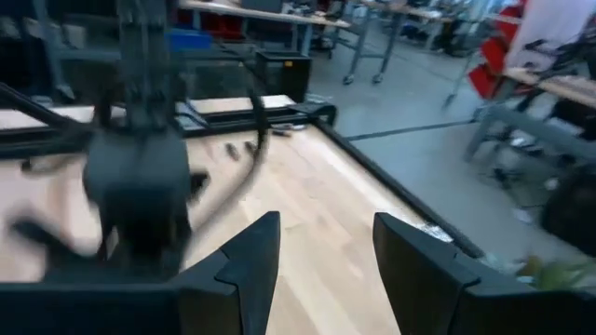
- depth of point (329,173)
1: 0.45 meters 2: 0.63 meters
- 2: 0.63 meters
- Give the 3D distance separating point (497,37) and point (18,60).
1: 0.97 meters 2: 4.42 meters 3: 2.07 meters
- 2: 4.42 meters
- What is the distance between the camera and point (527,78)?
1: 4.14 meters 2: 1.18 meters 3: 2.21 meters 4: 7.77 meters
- 3: 2.21 meters
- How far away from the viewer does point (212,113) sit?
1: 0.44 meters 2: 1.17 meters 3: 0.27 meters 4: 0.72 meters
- 4: 0.72 meters
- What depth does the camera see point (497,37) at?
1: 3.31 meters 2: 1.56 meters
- 1: 3.31 meters
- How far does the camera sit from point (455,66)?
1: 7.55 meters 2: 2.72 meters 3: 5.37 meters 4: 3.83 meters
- 3: 5.37 meters
